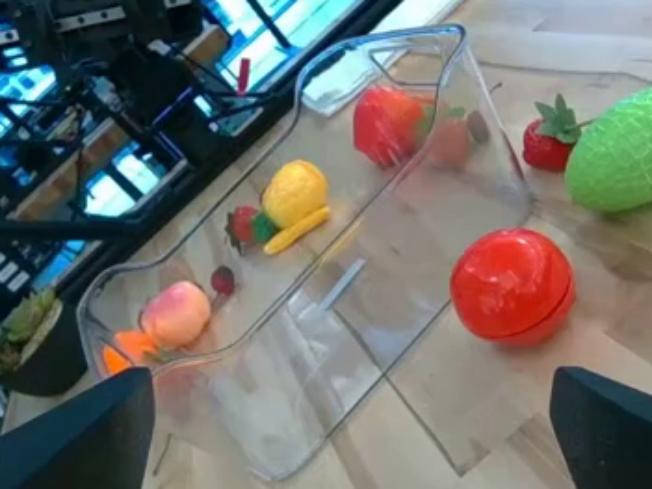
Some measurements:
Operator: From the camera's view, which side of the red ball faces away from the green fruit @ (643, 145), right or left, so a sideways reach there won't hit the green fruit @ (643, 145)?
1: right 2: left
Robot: 2
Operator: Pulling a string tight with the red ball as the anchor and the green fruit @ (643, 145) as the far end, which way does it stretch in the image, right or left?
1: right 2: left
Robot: 1
